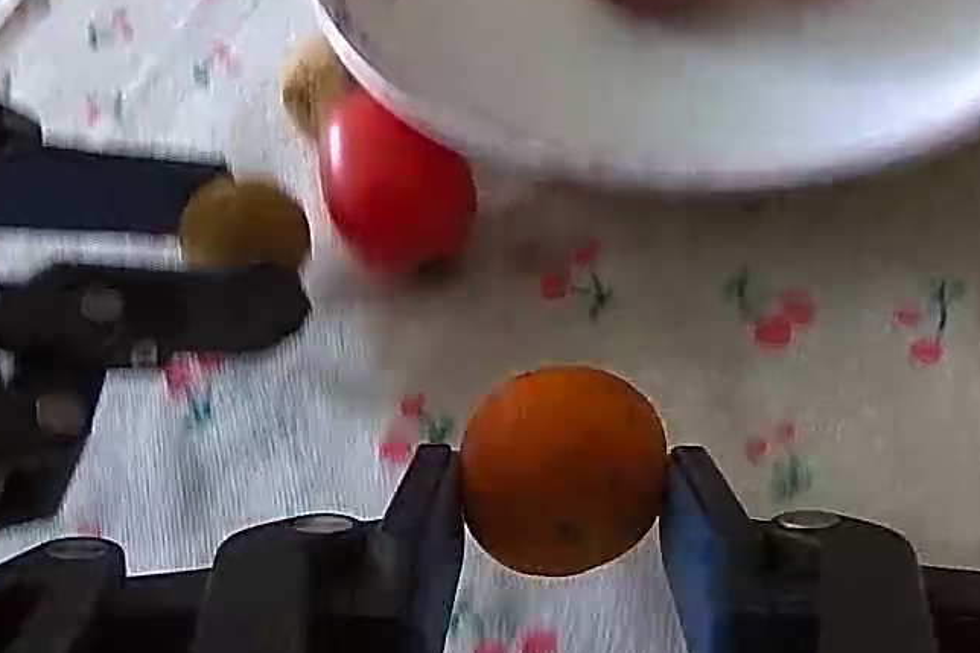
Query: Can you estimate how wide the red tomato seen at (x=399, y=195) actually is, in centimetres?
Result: Approx. 3.2 cm
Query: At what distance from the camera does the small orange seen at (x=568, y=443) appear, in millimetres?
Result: Approx. 133 mm
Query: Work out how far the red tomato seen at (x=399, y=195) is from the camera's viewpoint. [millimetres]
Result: Approx. 200 mm
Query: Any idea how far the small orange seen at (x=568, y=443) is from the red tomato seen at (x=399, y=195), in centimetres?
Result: Approx. 8.0 cm
